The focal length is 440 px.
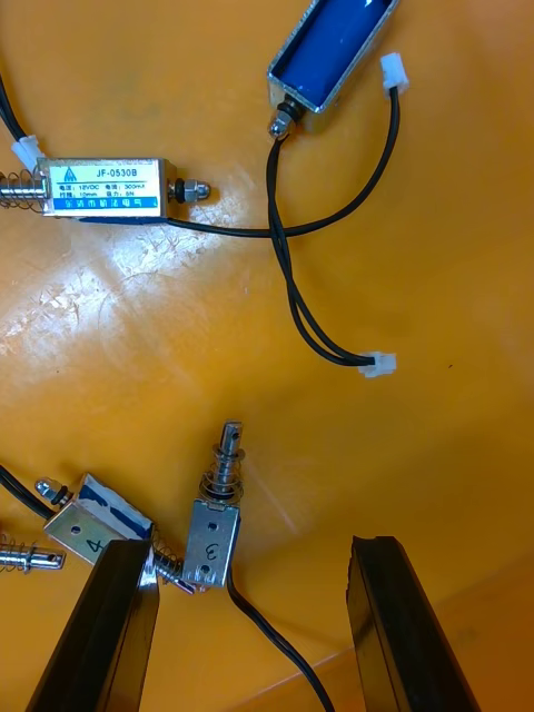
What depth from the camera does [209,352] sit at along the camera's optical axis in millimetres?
128

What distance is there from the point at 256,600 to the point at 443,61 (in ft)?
0.562

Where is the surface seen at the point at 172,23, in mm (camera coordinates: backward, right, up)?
(-106, -20, 79)

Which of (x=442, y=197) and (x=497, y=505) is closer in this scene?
(x=442, y=197)

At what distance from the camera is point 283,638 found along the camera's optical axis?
15.3cm

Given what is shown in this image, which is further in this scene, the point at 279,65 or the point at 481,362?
the point at 481,362

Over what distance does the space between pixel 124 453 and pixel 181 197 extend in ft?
0.258

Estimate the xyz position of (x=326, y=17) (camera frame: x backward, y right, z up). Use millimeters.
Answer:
(-94, 15, 71)

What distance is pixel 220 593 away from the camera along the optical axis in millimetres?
150

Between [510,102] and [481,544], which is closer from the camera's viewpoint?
[510,102]

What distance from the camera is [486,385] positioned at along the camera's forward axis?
5.15 inches

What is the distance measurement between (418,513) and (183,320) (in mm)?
98

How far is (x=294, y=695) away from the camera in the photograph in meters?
0.155

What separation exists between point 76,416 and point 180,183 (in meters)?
0.076

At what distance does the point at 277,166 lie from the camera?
11.3 centimetres

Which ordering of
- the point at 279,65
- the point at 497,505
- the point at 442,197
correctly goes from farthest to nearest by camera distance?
the point at 497,505, the point at 442,197, the point at 279,65

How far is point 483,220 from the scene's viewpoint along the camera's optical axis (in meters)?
0.118

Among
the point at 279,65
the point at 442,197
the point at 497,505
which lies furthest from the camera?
the point at 497,505

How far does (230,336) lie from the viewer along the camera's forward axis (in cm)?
12.6

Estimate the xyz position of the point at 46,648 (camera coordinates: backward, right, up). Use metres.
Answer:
(-0.155, -0.075, -0.109)

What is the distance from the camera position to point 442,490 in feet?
0.459

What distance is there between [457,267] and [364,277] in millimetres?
26

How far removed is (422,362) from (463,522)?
5.9 cm
